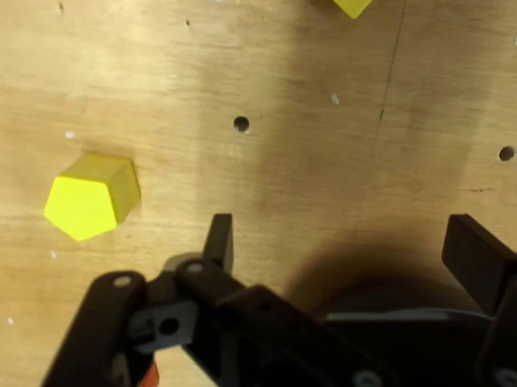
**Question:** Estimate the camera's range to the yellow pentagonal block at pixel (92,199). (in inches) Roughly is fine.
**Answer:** 8 in, roughly.

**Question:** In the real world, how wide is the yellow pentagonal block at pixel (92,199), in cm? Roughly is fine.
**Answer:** Probably around 6 cm.

